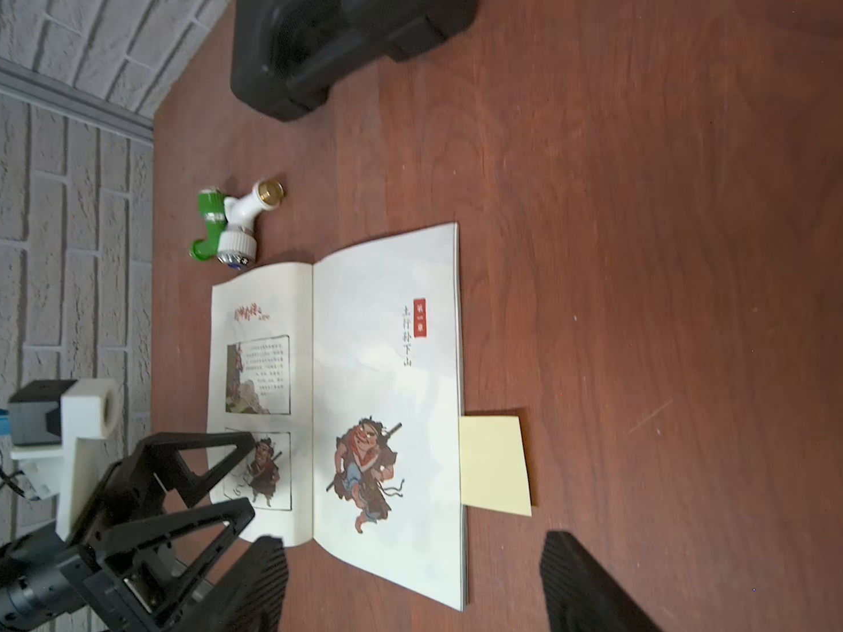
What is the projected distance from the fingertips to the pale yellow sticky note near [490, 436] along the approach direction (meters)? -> That'd be 0.126 m.
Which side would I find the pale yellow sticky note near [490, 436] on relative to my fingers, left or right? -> I'd say right.
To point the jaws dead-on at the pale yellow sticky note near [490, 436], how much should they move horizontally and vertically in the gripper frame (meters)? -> It's 0.042 m to the right and 0.069 m down in the gripper's frame.
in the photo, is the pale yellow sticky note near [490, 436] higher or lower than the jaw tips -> The pale yellow sticky note near [490, 436] is higher in the photo.
